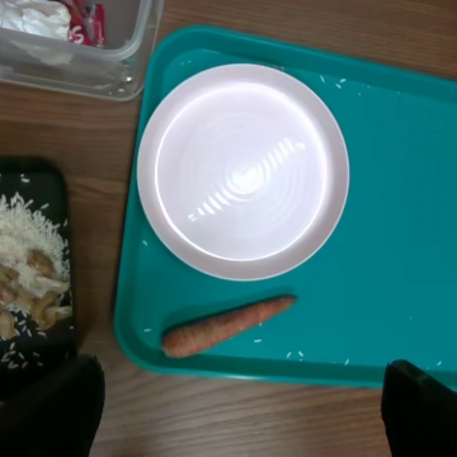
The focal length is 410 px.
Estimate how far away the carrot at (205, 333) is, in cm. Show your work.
Actual size ~ 11.6 cm
Opposite edges: (162, 347), (286, 309)
Apparent size = sqrt((286 - 162)**2 + (347 - 309)**2) = 130 px
Depth = focal length * actual size / apparent size = 410 * 11.6 / 130 = 36.6 cm
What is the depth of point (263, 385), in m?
0.395
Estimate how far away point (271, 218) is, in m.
0.380
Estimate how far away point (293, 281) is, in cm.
39.3
